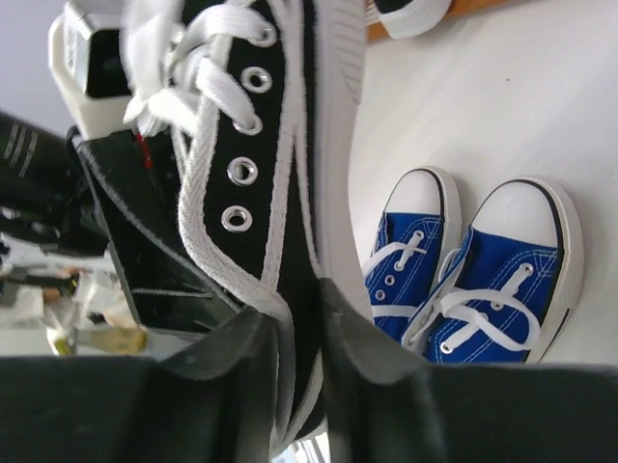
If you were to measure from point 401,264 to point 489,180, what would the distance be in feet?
0.38

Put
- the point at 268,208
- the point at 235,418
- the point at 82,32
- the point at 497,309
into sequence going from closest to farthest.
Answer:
the point at 235,418
the point at 268,208
the point at 82,32
the point at 497,309

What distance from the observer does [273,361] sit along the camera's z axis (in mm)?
95

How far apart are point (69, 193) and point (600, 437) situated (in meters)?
0.27

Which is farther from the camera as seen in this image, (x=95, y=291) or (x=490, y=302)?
(x=95, y=291)

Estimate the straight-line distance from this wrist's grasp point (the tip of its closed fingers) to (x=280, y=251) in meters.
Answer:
0.03

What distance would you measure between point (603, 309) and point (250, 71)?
28.6 centimetres

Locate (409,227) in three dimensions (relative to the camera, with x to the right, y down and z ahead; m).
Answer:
(0.093, -0.007, 0.347)

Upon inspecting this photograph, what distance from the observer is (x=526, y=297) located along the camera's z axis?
0.27 meters

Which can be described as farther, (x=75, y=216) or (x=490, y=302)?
(x=490, y=302)

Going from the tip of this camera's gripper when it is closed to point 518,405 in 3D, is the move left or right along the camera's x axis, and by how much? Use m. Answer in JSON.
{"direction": "right", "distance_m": 0.021}

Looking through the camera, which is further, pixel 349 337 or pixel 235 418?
pixel 349 337

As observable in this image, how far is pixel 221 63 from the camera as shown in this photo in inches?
4.89

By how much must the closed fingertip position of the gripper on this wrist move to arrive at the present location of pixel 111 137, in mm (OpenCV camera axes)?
(-90, -66, 29)

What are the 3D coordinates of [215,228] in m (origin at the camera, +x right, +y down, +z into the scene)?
(-0.028, -0.002, 0.115)

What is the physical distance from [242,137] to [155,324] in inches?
5.19

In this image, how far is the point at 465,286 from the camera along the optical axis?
0.29m

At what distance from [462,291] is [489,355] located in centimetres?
5.0

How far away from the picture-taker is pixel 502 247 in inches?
11.24

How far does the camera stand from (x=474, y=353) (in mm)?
276

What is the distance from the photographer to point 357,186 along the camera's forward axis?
0.49 metres

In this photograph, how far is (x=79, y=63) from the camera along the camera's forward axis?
17.1 centimetres

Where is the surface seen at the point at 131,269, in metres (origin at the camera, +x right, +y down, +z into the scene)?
(-0.096, 0.019, 0.203)

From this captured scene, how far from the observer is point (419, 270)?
340 millimetres

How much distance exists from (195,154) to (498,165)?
0.32 meters

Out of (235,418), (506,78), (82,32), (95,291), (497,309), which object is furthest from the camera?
(95,291)

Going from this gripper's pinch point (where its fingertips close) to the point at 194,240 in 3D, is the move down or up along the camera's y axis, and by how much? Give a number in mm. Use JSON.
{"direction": "up", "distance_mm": 18}
